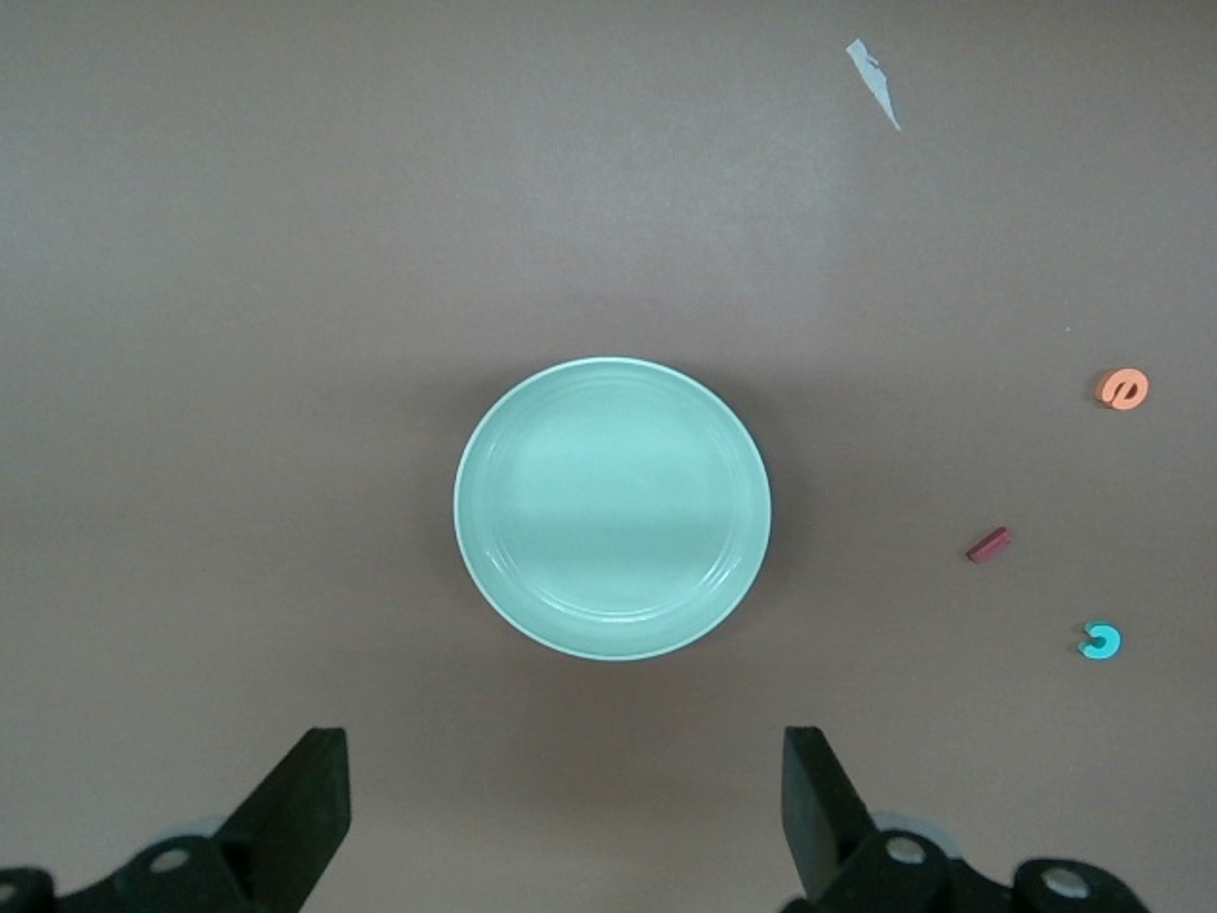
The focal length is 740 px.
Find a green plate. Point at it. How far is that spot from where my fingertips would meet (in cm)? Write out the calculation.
Where the fingertips would meet: pixel (568, 743), depth: about 16.4 cm
Green plate: pixel (611, 508), depth: about 47.9 cm
Ahead = object depth - fingertip depth = 47.9 - 16.4 = 31.5 cm
Right of the fingertips: about 0.8 cm
Down from the fingertips: about -3.4 cm
Total distance = sqrt(ahead^2 + right^2 + down^2) = sqrt(31.5^2 + 0.8^2 + (-3.4)^2) = 31.7 cm
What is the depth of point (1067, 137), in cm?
41.5
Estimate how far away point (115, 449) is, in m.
0.493
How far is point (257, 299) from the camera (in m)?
0.463
